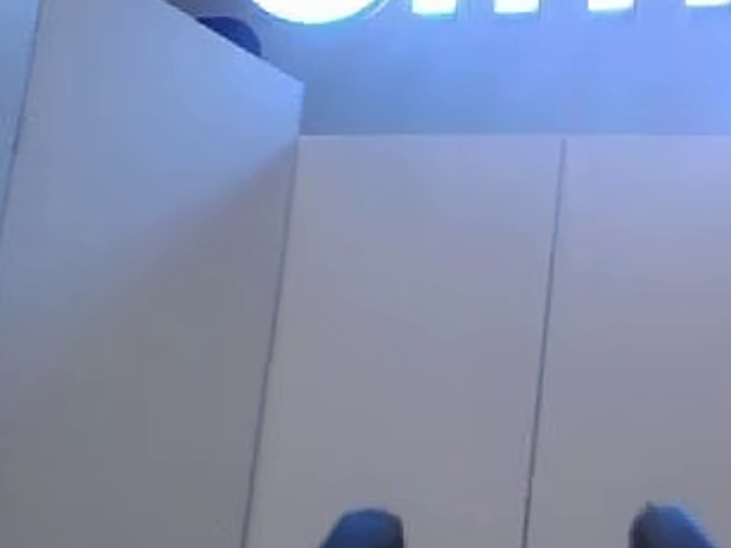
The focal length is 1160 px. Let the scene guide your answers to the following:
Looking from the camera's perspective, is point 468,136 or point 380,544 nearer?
point 380,544

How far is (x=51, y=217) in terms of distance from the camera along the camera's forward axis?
47.02 inches

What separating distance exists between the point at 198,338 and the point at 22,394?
0.797 feet

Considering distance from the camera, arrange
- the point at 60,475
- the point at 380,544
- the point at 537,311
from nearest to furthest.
the point at 380,544, the point at 60,475, the point at 537,311

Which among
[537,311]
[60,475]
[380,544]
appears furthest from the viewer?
[537,311]

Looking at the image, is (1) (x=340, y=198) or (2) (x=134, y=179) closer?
(2) (x=134, y=179)

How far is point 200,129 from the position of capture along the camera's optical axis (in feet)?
4.530

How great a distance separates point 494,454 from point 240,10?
1376 millimetres

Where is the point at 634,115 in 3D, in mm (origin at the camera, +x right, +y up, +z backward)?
(489, 290, -2090)

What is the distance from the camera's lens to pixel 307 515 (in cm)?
139.7

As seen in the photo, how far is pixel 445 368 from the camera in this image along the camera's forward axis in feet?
4.528

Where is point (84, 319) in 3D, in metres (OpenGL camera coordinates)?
(-0.280, -0.046, -1.218)

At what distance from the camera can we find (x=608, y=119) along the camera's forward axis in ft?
6.906

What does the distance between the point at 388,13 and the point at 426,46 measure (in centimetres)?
11.3

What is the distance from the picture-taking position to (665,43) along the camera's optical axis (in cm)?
210.9

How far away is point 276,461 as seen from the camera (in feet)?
4.685

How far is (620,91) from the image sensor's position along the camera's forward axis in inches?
83.15

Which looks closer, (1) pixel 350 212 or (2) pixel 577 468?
(2) pixel 577 468

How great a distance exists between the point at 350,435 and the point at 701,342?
0.428 metres

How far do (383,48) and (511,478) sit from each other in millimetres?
1190

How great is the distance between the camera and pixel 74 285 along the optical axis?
121.3 centimetres

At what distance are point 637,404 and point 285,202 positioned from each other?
51.8 centimetres

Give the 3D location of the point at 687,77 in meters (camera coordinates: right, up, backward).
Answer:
(0.583, 0.359, -2.078)
